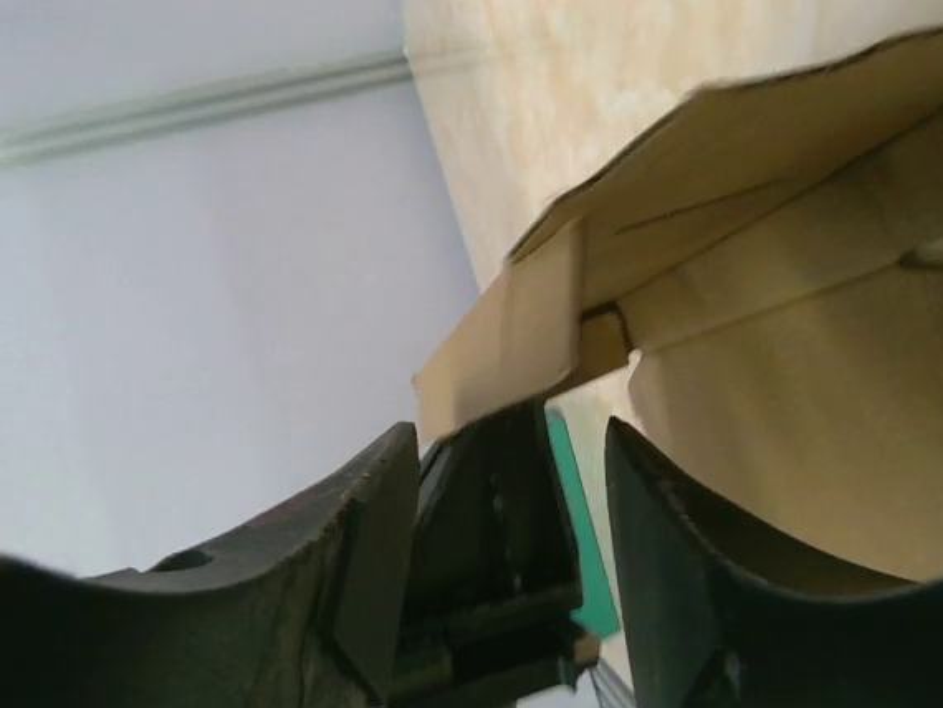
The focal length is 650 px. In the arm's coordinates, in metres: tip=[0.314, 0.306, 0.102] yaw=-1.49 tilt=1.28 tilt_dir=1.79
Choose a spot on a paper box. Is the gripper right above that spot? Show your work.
Paper box: at (836, 373)
Where the gripper would land: (837, 346)
Gap right in the image: about 0.004 m
Gap up in the image: about -0.007 m
Image right, in the arm's axes = (cos(yaw), sin(yaw)) = (cos(-1.49), sin(-1.49)) = (0.081, -0.997)
Image up, in the arm's axes = (-sin(yaw), cos(yaw)) = (0.997, 0.081)
Move = gap right * image right + gap up * image up = 0.004 * (0.081, -0.997) + (-0.007) * (0.997, 0.081) = (-0.007, -0.005) m
Target = tip + move = (0.314, 0.306) + (-0.007, -0.005) = (0.307, 0.301) m
Length of the move = sqrt((-0.007)^2 + (-0.005)^2) = 0.009 m
Lined up (within 0.02 m)? 0.009 < 0.02, so yes
